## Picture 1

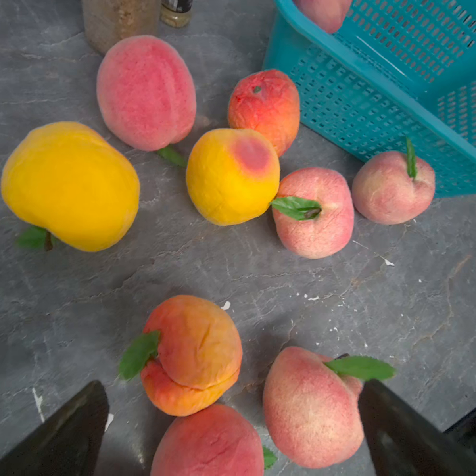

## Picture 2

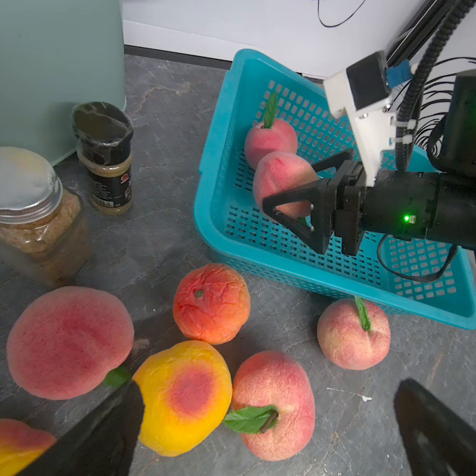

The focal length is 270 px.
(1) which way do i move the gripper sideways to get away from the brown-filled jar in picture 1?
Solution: right
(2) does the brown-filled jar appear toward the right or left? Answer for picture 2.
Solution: left
